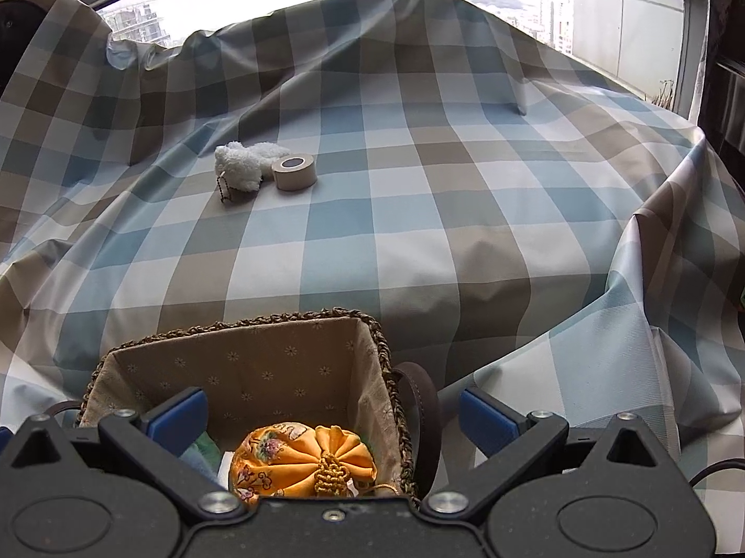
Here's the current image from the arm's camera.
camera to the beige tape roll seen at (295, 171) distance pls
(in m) That's 0.402 m.
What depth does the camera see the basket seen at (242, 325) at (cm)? Close to 28.6 cm.
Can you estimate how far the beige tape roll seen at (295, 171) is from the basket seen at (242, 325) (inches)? 7.7 in
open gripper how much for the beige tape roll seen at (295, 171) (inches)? Something like 1.8 in.
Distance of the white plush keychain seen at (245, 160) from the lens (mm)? Approximately 403 mm.
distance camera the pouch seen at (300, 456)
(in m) 0.195 m, roughly.
